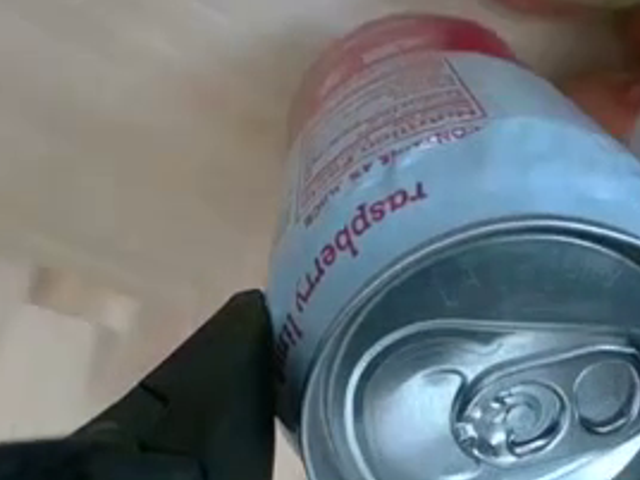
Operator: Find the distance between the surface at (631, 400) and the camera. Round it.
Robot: 10 cm
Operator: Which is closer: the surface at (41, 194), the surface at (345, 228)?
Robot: the surface at (345, 228)
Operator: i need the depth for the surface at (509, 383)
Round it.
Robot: 9 cm
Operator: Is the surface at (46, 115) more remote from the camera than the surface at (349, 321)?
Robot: yes
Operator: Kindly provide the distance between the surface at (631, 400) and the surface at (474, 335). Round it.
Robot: 2 cm
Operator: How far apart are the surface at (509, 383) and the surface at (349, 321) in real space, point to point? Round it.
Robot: 2 cm
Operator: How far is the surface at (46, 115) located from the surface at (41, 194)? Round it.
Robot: 2 cm
